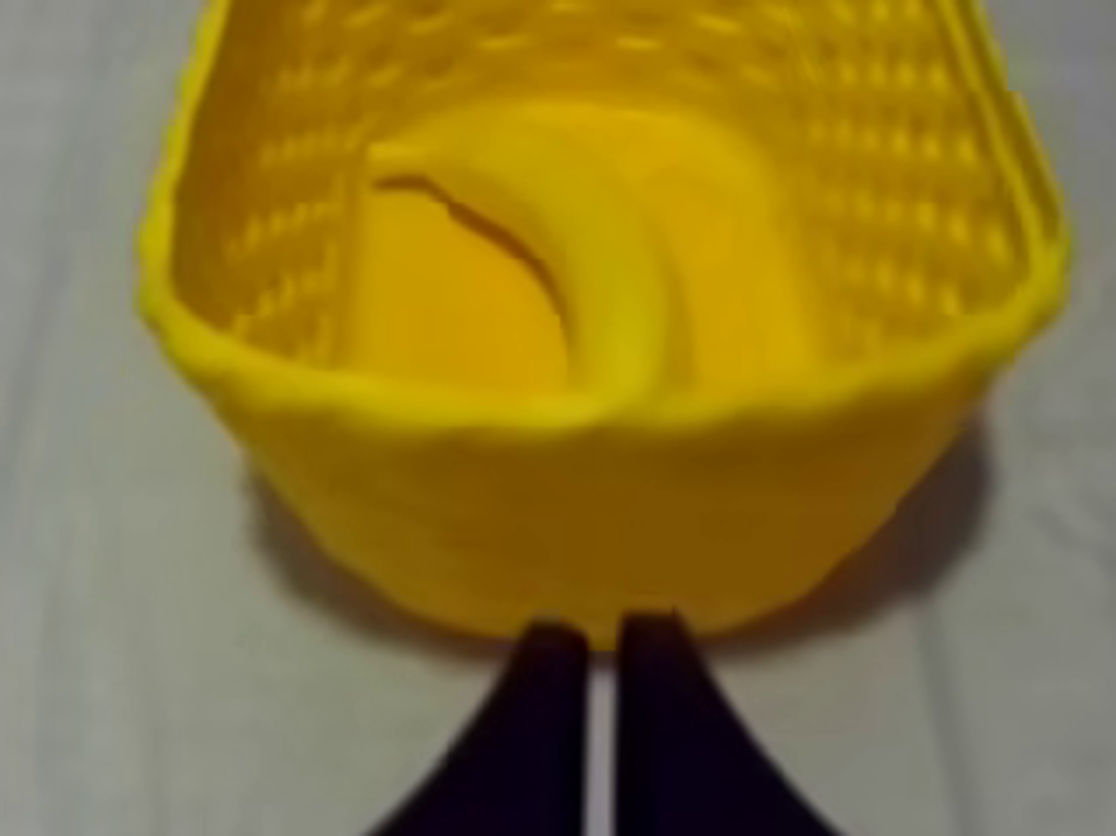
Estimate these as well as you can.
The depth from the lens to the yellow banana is 14.8 in.
